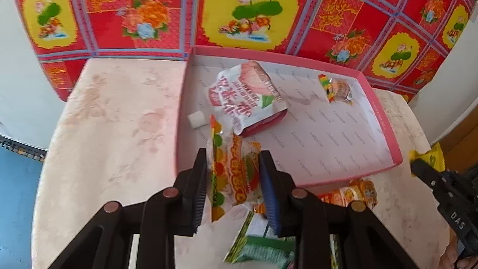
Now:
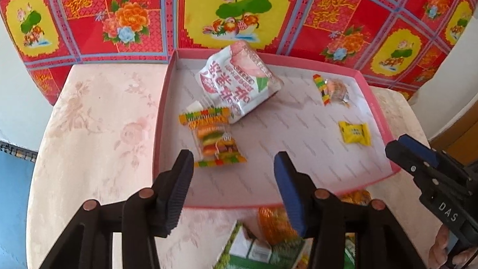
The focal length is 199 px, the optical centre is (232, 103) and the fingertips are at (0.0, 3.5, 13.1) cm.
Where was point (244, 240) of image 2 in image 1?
[261, 220]
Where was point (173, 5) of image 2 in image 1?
[193, 5]
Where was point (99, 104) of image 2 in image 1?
[117, 94]
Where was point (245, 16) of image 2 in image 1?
[258, 18]
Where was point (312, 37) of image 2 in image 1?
[318, 39]
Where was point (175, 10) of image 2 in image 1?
[194, 10]
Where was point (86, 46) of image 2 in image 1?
[103, 40]
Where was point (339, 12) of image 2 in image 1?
[343, 17]
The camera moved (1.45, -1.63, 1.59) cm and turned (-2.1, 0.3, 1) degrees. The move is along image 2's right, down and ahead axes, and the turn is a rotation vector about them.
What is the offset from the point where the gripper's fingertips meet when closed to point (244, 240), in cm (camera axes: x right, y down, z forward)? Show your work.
In image 1: (261, 220)
Lens distortion: too large to triangulate
Depth ≈ 12.3 cm
Right of the camera ≈ 0.9 cm
Down from the camera ≈ 10.3 cm
Offset = (right, down, depth) - fingertips = (0.9, 10.3, 12.3) - (0.0, 3.5, 13.1) = (0.9, 6.8, -0.8) cm
If I closed now, would that point be between the fingertips? no
